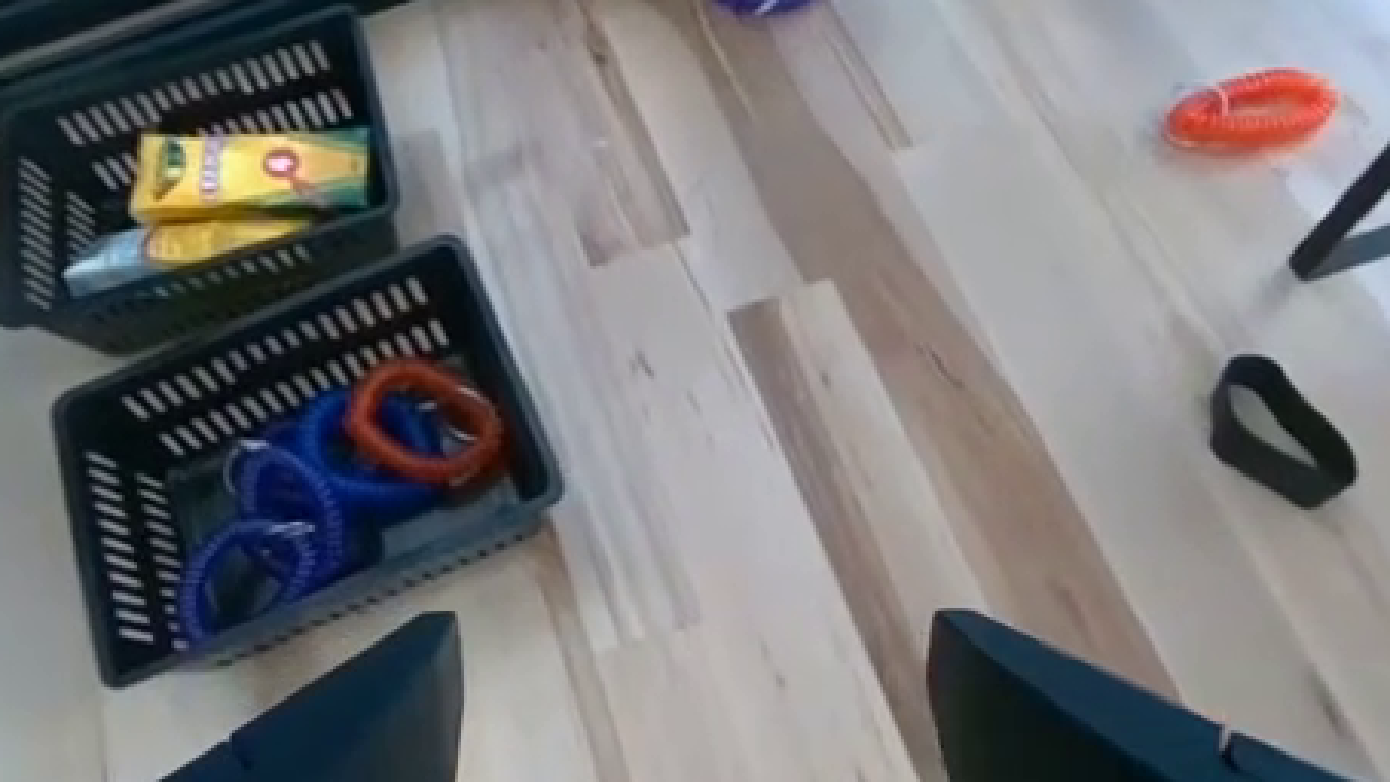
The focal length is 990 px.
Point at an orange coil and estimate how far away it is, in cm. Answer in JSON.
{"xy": [1269, 108], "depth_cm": 39.3}
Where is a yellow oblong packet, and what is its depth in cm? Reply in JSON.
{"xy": [273, 172], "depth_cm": 40.5}
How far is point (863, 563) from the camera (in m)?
0.345
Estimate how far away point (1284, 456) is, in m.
0.326
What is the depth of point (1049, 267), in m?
0.382
